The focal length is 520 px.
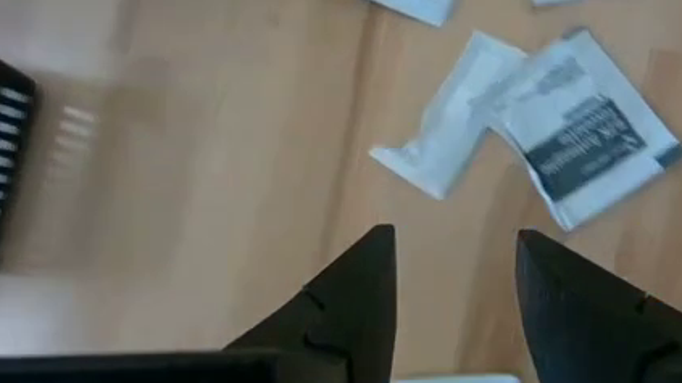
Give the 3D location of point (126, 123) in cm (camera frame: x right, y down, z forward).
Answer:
(-8.9, -2.9, 23.1)

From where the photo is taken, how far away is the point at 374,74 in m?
0.195

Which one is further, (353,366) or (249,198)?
(249,198)

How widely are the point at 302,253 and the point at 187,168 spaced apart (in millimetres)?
60

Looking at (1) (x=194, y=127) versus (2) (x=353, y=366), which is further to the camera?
(1) (x=194, y=127)

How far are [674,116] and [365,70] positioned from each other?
0.360 feet

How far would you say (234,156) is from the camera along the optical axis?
21.2 centimetres

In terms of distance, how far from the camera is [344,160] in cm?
19.6

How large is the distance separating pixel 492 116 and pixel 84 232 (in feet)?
0.566

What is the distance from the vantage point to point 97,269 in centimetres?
22.8

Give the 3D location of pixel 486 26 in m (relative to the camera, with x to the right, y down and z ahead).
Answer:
(0.053, -0.060, 0.182)

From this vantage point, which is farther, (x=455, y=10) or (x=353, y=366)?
(x=455, y=10)

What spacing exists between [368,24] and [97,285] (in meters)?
0.151

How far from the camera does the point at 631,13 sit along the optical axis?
0.165 meters

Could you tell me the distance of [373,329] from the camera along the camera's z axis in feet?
0.260

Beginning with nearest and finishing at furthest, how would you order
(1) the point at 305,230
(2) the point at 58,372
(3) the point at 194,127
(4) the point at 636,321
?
1. (2) the point at 58,372
2. (4) the point at 636,321
3. (1) the point at 305,230
4. (3) the point at 194,127

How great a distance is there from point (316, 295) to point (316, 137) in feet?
0.423

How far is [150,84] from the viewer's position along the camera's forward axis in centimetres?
22.9

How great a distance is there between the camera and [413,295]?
7.19 inches

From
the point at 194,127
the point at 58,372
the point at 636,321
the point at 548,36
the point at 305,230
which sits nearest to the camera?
the point at 58,372

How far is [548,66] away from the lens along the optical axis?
0.563ft

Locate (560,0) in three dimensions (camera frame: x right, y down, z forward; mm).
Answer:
(77, -68, 172)

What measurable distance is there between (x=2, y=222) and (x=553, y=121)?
0.230 m
